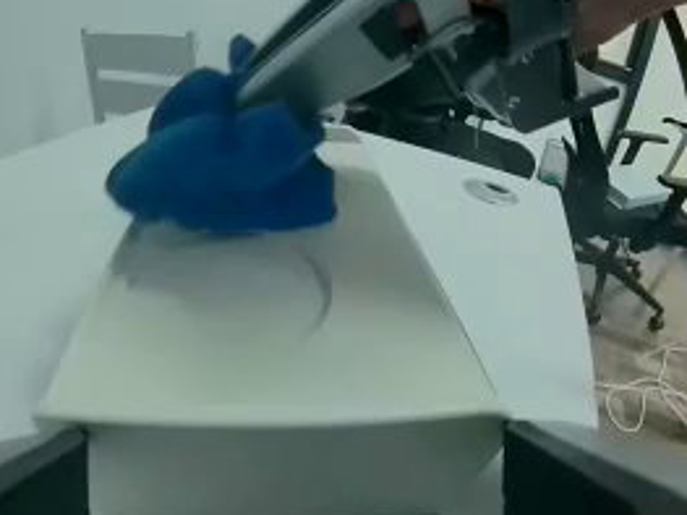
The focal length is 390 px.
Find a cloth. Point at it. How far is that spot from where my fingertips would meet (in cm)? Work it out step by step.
Where the fingertips would meet: pixel (317, 412), depth ≈ 11.0 cm
Cloth: pixel (218, 168), depth ≈ 15.7 cm
Ahead = object depth - fingertip depth = 15.7 - 11.0 = 4.7 cm
Right of the fingertips ≈ -3.8 cm
Down from the fingertips ≈ -8.0 cm
Straight-line distance = √(ahead² + right² + down²) = √(4.7² + (-3.8)² + (-8.0)²) = 10.0 cm
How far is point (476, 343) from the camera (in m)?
0.235
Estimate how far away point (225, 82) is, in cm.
17.1
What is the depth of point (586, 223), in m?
1.400
